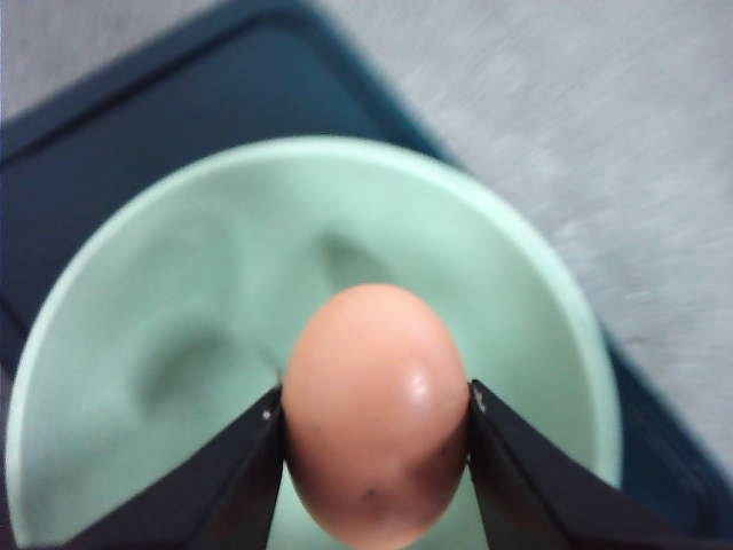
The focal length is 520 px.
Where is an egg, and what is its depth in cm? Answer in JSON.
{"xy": [375, 384], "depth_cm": 9.8}
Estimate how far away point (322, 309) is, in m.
0.11
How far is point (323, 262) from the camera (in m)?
0.17
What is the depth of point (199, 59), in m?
0.20
